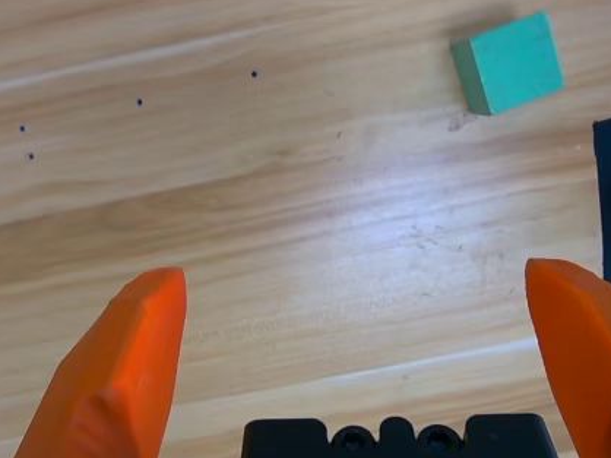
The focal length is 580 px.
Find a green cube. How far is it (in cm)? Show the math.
Pixel: (506, 65)
Opposite edges: (497, 28), (522, 103)
Apparent size = sqrt((522 - 497)**2 + (103 - 28)**2) = 79 px
Physical size ~ 3.9 cm
Depth = focal length * physical size / apparent size = 580 * 3.9 / 79 = 28.6 cm
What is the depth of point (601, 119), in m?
0.336
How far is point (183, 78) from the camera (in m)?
0.324
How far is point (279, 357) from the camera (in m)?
0.371
